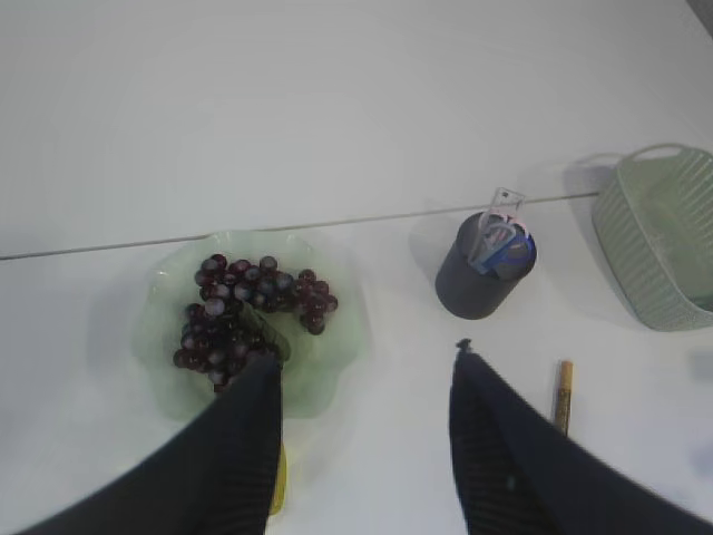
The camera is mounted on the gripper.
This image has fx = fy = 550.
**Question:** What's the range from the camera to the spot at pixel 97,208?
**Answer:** I'd say 64 cm.

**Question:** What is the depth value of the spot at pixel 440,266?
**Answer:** It's about 66 cm away.

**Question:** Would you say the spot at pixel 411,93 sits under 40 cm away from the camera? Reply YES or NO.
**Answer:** NO

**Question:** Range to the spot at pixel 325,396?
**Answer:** It's about 52 cm away.

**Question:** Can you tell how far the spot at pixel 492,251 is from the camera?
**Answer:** 56 cm.

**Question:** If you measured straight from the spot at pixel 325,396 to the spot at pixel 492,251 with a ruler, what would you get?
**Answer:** Somewhere around 22 cm.

